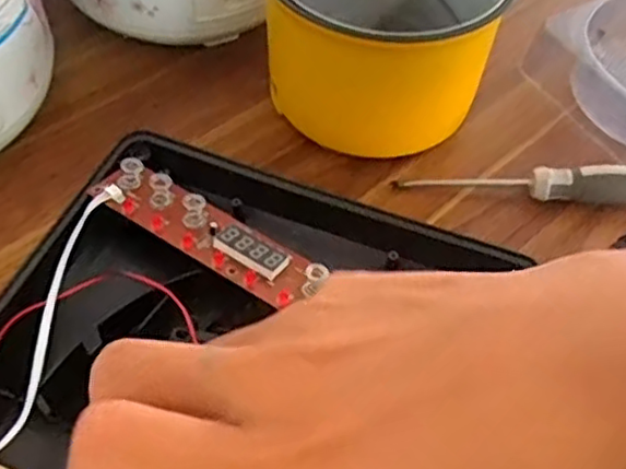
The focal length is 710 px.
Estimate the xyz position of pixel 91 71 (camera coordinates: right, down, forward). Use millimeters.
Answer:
(-174, -128, 554)

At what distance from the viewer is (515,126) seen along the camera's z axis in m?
0.548

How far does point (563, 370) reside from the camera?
0.529 feet

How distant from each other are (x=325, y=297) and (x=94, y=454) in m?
0.069

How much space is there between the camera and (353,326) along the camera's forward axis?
17.7cm

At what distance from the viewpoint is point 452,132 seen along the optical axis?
1.722ft

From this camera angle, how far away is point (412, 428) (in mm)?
161

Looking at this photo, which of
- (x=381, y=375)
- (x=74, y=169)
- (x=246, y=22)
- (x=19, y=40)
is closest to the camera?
(x=381, y=375)

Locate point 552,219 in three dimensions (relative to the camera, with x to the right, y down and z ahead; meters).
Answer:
(0.166, -0.011, 0.485)

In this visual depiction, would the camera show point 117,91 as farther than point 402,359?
Yes

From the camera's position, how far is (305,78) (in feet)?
1.616

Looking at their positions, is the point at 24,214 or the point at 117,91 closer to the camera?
the point at 24,214

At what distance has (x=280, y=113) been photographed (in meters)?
0.530

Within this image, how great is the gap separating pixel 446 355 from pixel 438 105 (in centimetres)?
36.5

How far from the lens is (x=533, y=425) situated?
6.29 inches

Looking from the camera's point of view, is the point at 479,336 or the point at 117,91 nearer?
the point at 479,336

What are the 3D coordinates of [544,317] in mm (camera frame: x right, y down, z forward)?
(55, 20, 168)

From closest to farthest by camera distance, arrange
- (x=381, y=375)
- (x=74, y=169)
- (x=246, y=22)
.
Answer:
(x=381, y=375) < (x=74, y=169) < (x=246, y=22)

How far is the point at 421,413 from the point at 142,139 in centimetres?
33.5

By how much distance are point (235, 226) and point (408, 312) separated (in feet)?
0.797

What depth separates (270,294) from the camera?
38.4cm

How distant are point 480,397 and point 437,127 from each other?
0.376 meters
